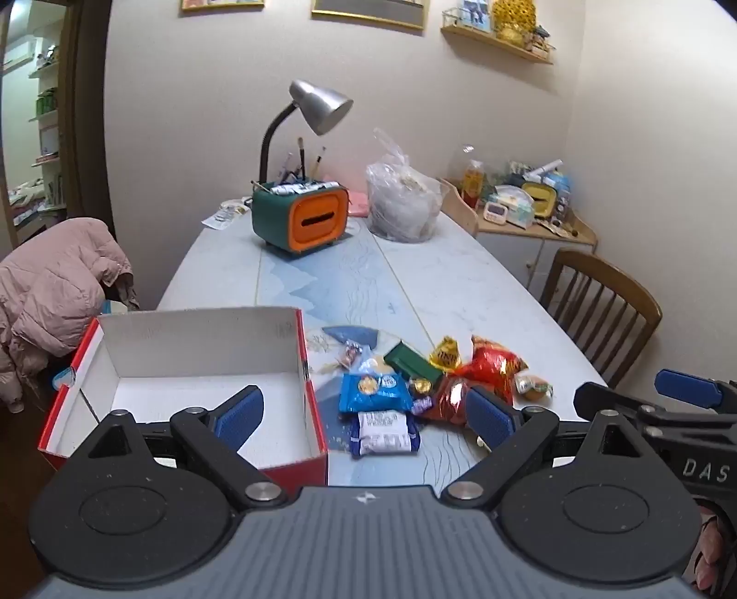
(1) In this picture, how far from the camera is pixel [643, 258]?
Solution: Approx. 92.1 centimeters
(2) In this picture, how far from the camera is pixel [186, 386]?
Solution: Approx. 41.6 centimeters
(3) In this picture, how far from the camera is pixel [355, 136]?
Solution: Approx. 109.8 centimeters
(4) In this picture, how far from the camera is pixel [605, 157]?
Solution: Approx. 102.2 centimeters
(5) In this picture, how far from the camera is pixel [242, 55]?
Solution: Approx. 85.7 centimeters
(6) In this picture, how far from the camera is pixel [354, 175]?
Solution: Approx. 117.6 centimeters
